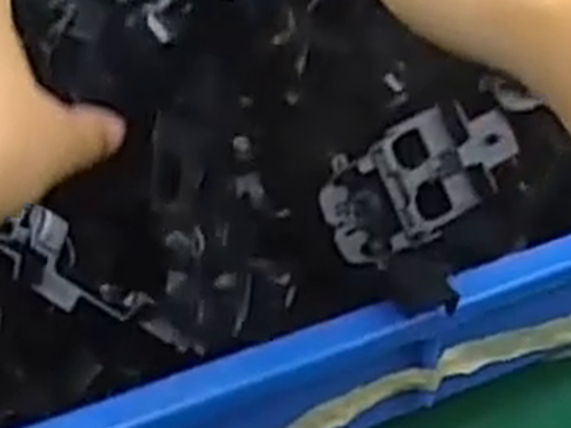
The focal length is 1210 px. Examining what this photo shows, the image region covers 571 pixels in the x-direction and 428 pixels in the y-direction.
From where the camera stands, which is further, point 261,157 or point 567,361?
point 567,361

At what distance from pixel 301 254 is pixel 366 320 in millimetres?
50

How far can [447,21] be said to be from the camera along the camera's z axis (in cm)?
32.2

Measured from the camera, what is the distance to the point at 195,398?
1.383ft

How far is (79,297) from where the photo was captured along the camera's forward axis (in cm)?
45.5

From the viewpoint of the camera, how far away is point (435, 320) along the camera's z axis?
446 millimetres

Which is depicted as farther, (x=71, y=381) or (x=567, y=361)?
(x=567, y=361)

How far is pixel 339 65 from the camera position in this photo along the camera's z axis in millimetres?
510

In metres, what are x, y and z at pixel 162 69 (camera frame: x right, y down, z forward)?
(-0.042, -0.049, 0.426)

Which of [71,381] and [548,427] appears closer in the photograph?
[71,381]

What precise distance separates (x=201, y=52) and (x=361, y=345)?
0.120m

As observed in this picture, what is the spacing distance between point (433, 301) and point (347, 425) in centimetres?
7.3

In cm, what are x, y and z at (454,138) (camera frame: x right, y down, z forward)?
(6.8, -3.1, 48.9)

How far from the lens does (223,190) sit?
0.464m

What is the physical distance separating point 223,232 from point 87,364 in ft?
0.256

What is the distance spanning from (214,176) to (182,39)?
55 millimetres

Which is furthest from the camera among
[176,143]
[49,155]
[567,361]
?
[567,361]

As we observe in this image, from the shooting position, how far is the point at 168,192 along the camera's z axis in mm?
438

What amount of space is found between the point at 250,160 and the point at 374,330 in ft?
0.279

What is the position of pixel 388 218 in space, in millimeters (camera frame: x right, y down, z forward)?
(39, 2, 456)

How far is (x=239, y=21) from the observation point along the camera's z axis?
443mm

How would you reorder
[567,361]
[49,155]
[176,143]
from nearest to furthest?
[49,155] → [176,143] → [567,361]

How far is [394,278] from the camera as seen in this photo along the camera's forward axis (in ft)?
1.477
